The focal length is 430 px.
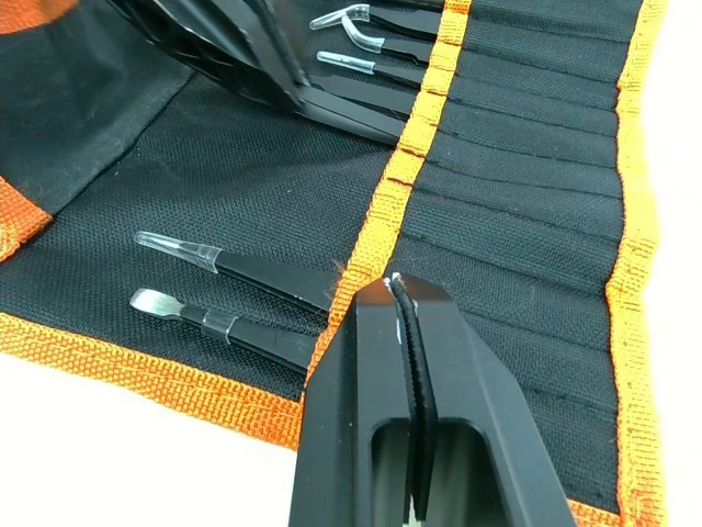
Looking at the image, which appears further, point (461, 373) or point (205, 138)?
point (205, 138)

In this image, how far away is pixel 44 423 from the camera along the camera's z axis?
0.10 metres

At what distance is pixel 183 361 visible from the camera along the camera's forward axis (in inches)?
3.96

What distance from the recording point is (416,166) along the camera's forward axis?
132 millimetres

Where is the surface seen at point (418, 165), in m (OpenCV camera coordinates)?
(0.021, -0.030, 0.132)

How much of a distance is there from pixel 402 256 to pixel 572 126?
0.279 ft

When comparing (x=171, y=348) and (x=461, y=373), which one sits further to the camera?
(x=171, y=348)

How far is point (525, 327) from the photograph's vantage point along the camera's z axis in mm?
104

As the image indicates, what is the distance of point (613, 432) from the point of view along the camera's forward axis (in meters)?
0.10

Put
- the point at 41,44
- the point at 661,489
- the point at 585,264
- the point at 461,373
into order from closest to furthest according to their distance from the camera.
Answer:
the point at 461,373 < the point at 661,489 < the point at 585,264 < the point at 41,44

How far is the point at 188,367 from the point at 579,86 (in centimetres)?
16.5

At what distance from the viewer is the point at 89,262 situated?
0.12 meters

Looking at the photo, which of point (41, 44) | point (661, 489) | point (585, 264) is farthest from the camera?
point (41, 44)

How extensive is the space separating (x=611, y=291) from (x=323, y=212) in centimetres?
8.3

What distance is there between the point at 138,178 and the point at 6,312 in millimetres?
51

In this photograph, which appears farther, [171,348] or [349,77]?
[349,77]

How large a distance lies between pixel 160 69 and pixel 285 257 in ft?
0.29

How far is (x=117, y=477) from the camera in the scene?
94 mm

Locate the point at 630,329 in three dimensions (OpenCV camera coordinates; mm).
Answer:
(73, 18, 109)

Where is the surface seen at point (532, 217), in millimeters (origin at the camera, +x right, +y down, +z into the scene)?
(51, -12, 118)

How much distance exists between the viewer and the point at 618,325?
0.11 metres

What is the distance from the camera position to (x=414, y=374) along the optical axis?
6.5 cm
